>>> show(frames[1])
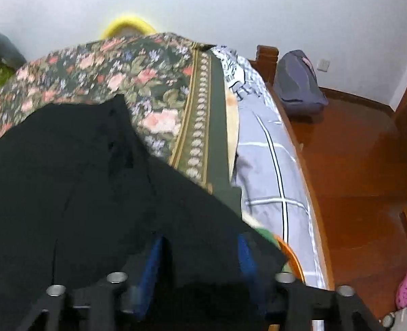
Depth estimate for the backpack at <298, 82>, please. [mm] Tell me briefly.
990 mm.
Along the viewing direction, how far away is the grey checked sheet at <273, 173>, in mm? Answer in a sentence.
Its depth is about 245 mm.
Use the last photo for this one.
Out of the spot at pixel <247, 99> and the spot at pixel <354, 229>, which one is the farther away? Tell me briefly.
the spot at pixel <354, 229>
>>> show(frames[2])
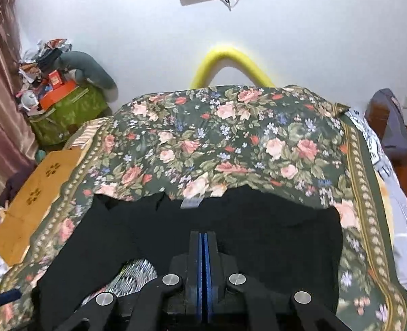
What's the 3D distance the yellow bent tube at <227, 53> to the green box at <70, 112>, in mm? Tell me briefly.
Best guess: 1102 mm.
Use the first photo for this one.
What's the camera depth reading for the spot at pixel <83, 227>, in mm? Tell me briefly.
120 mm from the camera.
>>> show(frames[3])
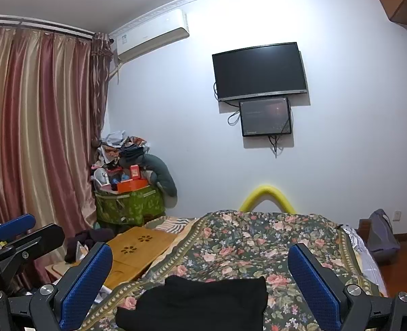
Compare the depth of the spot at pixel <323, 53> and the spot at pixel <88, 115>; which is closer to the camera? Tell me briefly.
Closer: the spot at pixel <323, 53>
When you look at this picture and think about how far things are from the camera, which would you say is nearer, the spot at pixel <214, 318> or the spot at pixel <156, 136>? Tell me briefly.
The spot at pixel <214, 318>.
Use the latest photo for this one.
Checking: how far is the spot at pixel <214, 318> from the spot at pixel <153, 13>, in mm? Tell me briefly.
Looks like 2579 mm.
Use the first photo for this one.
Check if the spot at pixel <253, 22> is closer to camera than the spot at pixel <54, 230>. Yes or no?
No
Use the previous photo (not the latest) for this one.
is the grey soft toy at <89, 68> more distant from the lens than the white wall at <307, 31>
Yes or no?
Yes
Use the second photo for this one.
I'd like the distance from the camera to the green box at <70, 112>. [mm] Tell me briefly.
1216 mm or so.
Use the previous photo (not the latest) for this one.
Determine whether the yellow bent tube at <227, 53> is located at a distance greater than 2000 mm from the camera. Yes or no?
No
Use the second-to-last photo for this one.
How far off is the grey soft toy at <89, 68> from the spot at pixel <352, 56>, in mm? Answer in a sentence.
I'd say 1704 mm.
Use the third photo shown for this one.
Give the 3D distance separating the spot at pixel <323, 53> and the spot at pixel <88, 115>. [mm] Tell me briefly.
Estimated: 2321 mm.
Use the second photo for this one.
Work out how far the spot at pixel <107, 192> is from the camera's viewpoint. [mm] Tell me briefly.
474 mm, roughly.
